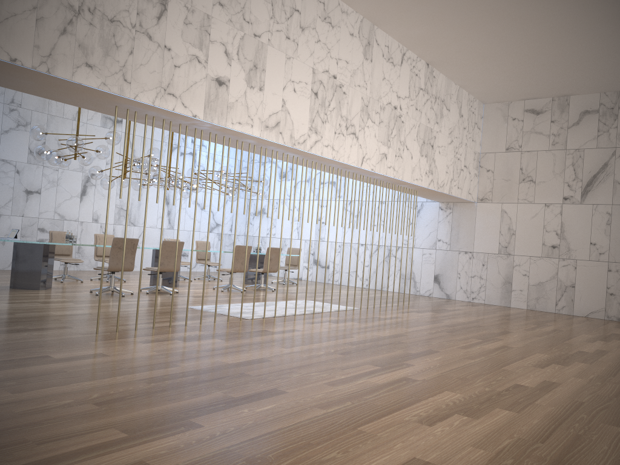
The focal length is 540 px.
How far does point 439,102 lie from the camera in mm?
11509

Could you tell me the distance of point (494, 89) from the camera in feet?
40.4

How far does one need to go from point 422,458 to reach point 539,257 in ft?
35.1

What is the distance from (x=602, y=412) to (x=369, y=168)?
591 cm

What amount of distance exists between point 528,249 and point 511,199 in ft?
4.21

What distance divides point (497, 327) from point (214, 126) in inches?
219

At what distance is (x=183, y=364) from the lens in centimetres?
467

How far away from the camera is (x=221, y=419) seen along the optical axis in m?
3.33

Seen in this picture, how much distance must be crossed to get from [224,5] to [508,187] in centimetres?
891

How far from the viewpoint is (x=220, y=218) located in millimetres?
17442

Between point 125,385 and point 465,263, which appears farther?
point 465,263

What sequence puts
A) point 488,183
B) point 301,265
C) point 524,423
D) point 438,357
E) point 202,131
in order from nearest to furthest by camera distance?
point 524,423, point 438,357, point 202,131, point 488,183, point 301,265

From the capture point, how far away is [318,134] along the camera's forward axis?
8183mm

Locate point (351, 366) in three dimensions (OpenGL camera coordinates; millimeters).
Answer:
(395, -1276, -5109)

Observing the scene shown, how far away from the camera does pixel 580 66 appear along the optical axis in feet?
34.5

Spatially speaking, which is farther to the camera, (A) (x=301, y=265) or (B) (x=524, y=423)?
(A) (x=301, y=265)

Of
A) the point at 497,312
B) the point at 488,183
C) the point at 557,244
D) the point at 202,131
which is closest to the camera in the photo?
the point at 202,131

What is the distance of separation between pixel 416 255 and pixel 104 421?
12.0m

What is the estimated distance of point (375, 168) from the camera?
9.55m

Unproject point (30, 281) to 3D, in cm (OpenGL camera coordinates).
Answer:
(-471, -83, -905)

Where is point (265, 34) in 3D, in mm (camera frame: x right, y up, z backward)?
(-593, 2641, -7150)

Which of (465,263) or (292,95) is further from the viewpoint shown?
(465,263)

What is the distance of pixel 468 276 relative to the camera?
1350 centimetres
